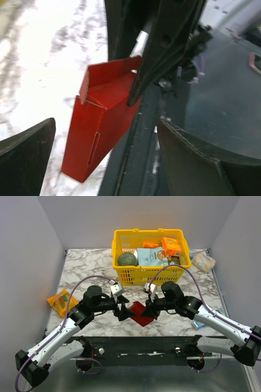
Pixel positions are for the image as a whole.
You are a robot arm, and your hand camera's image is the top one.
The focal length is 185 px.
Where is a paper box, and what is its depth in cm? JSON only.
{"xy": [95, 130], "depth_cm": 14.2}
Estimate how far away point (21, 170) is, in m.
0.095
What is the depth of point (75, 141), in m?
0.152
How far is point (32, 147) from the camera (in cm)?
10.8
